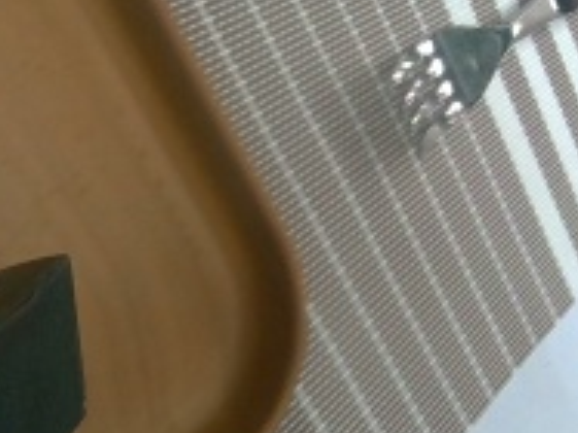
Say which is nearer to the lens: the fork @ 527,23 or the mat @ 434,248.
the mat
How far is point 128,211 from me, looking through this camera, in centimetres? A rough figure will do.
approx. 13 cm
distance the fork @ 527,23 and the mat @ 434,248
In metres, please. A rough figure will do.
approx. 0.09 m
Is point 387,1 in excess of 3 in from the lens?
yes
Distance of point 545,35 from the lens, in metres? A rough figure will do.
approx. 0.22 m
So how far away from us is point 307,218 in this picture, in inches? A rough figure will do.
approx. 6 in
